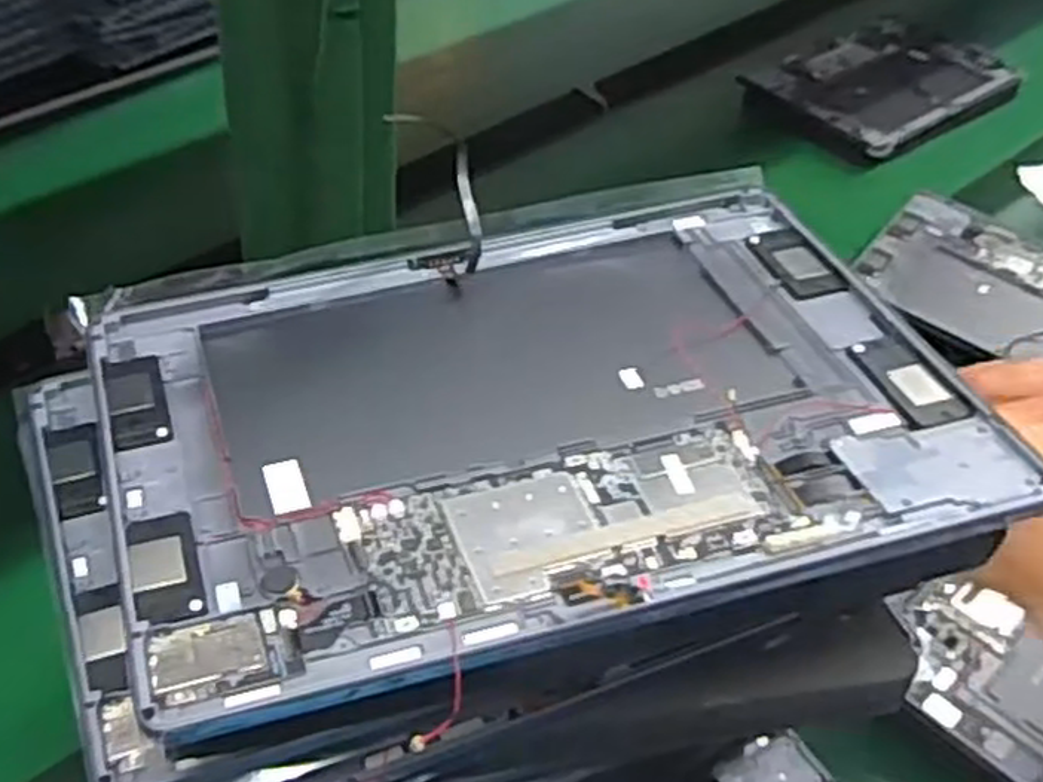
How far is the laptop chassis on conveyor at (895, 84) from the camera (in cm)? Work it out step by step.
Edges: (737, 79), (1021, 82)
Real size ~ 28.2 cm
Size in the image = sqrt((1021 - 737)**2 + (82 - 79)**2) = 284 px
Focal length ~ 990 px
Depth = focal length * real size / size in the image = 990 * 28.2 / 284 = 98.3 cm
